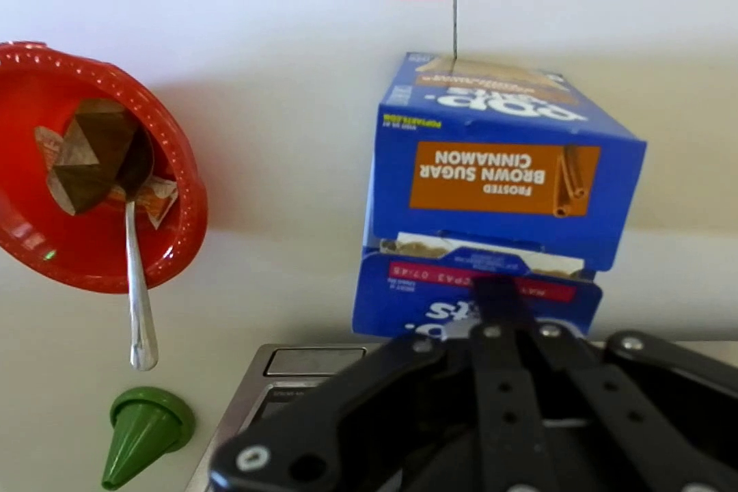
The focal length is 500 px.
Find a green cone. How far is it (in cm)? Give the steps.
Location: (147, 429)
Edges: (115, 399), (155, 460)
Span in pixels = √((155 − 115)² + (460 − 399)²) = 73 px
Physical span ≈ 6.2 cm
Distance = focal length × physical span ÷ span in pixels = 500 × 6.2 ÷ 73 = 42.5 cm
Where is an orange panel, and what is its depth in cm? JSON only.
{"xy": [505, 178], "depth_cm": 16.3}
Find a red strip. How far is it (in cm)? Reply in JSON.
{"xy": [427, 273], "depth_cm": 17.8}
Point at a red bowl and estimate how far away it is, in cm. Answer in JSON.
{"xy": [13, 178], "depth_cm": 31.0}
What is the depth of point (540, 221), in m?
0.167
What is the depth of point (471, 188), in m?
0.165
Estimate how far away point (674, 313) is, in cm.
35.2
